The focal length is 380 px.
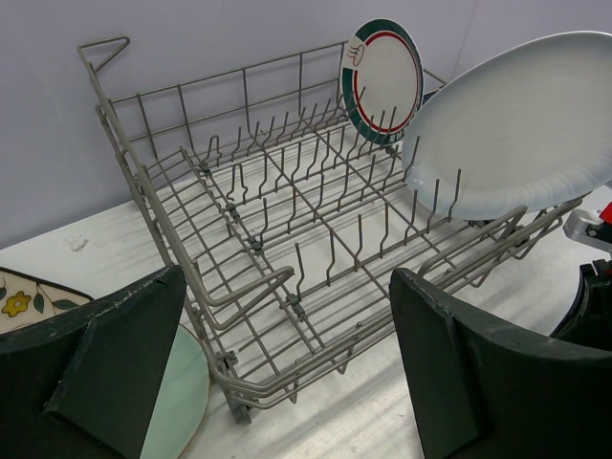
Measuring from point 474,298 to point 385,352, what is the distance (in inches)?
6.10

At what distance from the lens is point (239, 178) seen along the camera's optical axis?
2.133 feet

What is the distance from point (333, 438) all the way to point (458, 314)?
1.211ft

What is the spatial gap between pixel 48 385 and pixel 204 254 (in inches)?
19.02

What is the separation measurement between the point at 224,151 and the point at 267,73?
0.155m

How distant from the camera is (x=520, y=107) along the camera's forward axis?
0.456 metres

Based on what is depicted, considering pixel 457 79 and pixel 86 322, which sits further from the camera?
pixel 457 79

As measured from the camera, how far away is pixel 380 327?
34.7 centimetres

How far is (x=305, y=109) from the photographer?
2.323ft

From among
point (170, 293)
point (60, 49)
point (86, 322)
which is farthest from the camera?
point (60, 49)

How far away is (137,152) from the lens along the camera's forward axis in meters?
0.593

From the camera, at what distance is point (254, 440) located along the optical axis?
399 mm

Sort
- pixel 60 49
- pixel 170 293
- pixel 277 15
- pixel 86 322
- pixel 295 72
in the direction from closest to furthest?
1. pixel 86 322
2. pixel 170 293
3. pixel 60 49
4. pixel 277 15
5. pixel 295 72

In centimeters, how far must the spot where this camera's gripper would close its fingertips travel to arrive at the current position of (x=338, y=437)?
32.8

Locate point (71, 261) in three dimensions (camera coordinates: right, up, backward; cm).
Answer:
(-33.3, -4.2, -54.4)

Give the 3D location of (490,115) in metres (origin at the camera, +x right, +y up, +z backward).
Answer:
(0.250, 0.154, -0.487)

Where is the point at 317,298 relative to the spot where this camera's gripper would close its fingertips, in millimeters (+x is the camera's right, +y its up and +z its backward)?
(31, -72, -359)

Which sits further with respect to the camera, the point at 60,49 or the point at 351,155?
the point at 351,155

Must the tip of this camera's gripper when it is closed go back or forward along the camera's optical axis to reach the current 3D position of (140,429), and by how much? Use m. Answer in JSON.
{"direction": "back", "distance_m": 0.037}

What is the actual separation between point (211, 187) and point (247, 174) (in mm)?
67

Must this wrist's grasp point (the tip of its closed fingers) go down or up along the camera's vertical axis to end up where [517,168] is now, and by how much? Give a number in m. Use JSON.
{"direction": "up", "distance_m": 0.099}

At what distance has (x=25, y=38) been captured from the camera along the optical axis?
424 millimetres

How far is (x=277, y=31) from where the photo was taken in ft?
1.934

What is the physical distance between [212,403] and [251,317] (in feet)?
0.365

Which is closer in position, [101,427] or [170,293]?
[101,427]

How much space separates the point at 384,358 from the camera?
18.14 inches

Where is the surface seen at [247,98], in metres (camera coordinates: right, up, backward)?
(-0.088, 0.230, -0.638)
